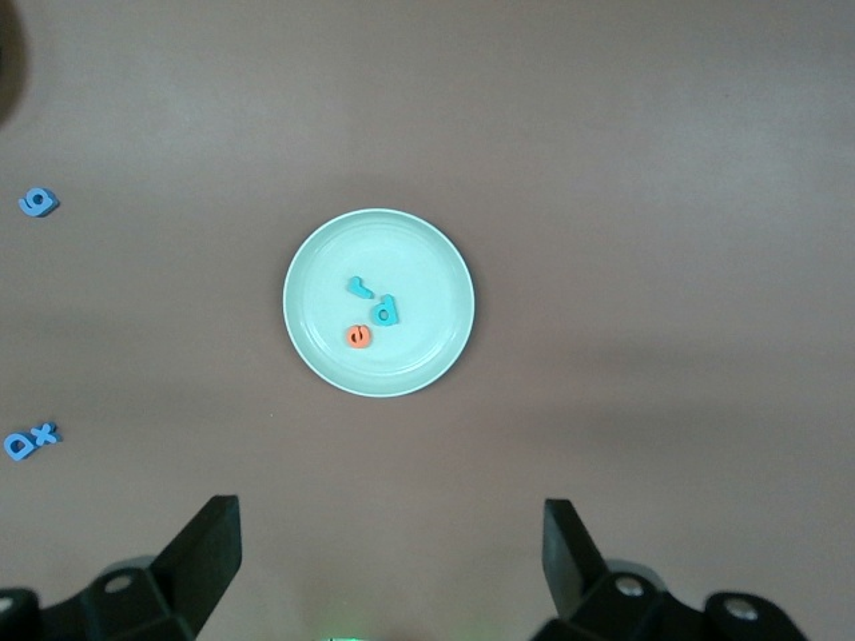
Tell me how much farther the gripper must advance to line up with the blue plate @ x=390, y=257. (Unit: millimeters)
395 millimeters
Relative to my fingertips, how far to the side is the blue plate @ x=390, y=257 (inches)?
Left 1.1 inches
